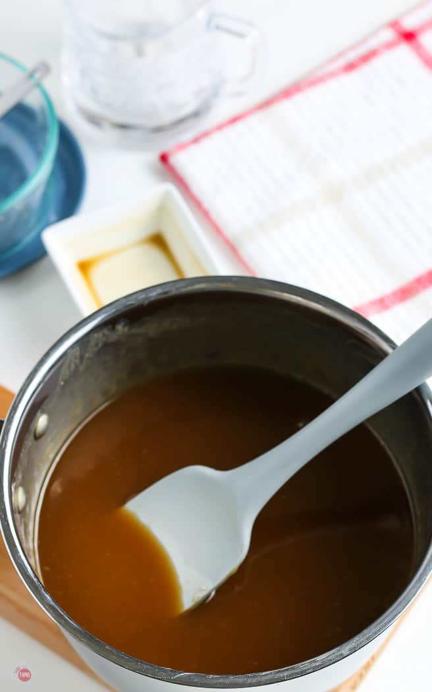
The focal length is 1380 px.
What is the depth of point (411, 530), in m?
0.627
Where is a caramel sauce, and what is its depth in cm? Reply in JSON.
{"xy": [292, 537], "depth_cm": 63.0}
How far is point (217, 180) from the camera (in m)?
0.792
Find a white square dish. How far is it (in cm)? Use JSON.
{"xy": [129, 248], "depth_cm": 76.1}
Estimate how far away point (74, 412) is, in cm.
64.6
